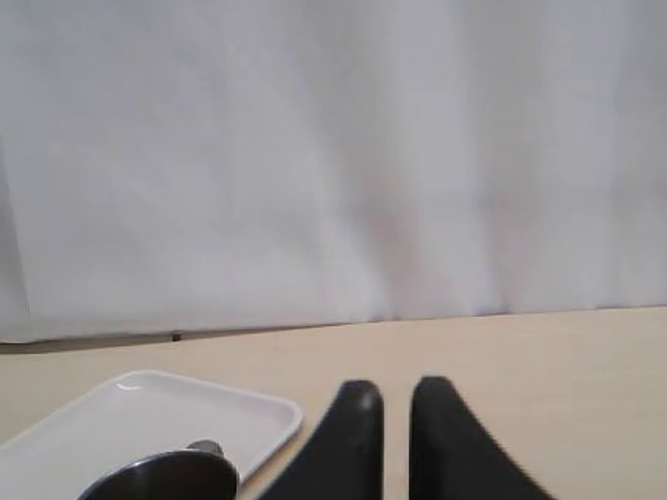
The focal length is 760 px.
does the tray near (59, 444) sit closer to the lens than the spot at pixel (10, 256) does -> yes
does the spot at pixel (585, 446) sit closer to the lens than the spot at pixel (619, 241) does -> yes
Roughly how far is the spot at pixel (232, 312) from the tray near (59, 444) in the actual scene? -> 17.8 cm
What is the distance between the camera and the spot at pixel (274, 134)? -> 59.7 cm
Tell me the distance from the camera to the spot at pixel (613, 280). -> 65.3 cm
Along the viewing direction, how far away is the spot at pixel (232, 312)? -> 65.9 cm
